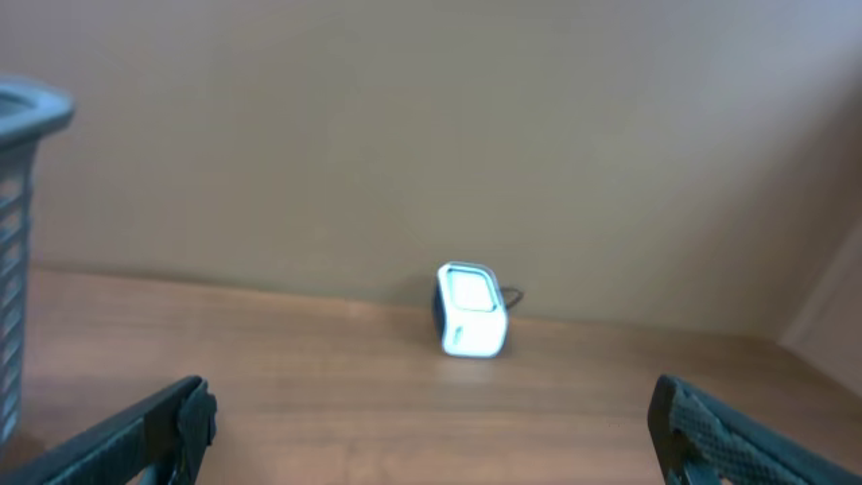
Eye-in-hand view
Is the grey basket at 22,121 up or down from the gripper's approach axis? Move up.
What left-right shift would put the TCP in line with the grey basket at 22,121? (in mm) Probably 221 millimeters to the left.
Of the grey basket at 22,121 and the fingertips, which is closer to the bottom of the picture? The fingertips are closer to the bottom edge than the grey basket at 22,121.
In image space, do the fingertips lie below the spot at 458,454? No.
